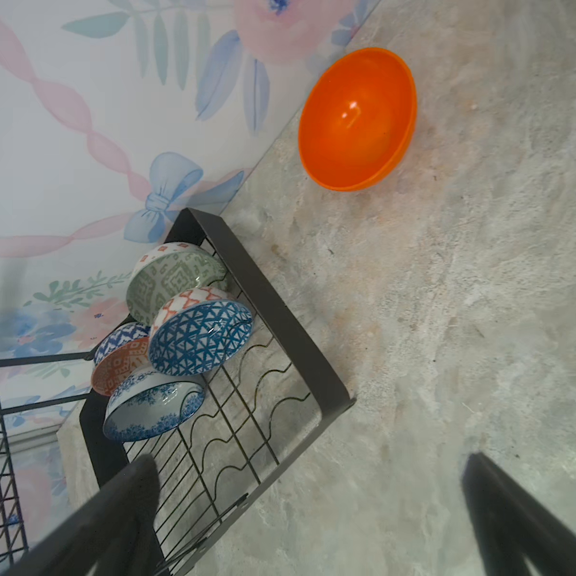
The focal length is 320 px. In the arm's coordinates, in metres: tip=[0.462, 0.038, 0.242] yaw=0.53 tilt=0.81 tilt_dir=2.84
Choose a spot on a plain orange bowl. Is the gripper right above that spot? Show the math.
Plain orange bowl: pixel (359, 111)
Going straight down, the gripper lands at: (456, 373)
Offset right in the picture ~ -0.069 m
Offset up in the picture ~ 0.227 m
Picture right, in the arm's axes = (cos(yaw), sin(yaw)) = (cos(0.53), sin(0.53)) = (0.863, 0.506)
Picture up, in the arm's axes = (-sin(yaw), cos(yaw)) = (-0.506, 0.863)
Move = offset right * picture right + offset up * picture up = -0.069 * (0.863, 0.506) + 0.227 * (-0.506, 0.863) = (-0.174, 0.161) m
New position = tip + move = (0.462, 0.038) + (-0.174, 0.161) = (0.288, 0.199) m
Length of the move = sqrt((-0.174)**2 + 0.161**2) = 0.237 m
Lined up (within 0.02 m)? 0.237 >= 0.02, so no
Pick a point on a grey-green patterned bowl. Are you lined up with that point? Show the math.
Grey-green patterned bowl: pixel (177, 267)
Going straight down, the gripper lands at: (456, 373)
Offset right in the picture ~ -0.264 m
Offset up in the picture ~ 0.099 m
Picture right, in the arm's axes = (cos(yaw), sin(yaw)) = (cos(0.53), sin(0.53)) = (0.863, 0.506)
Picture up, in the arm's axes = (-sin(yaw), cos(yaw)) = (-0.506, 0.863)
Move = offset right * picture right + offset up * picture up = -0.264 * (0.863, 0.506) + 0.099 * (-0.506, 0.863) = (-0.278, -0.048) m
New position = tip + move = (0.462, 0.038) + (-0.278, -0.048) = (0.184, -0.010) m
Length of the move = sqrt((-0.278)**2 + (-0.048)**2) = 0.282 m
Lined up (within 0.02 m)? 0.282 >= 0.02, so no
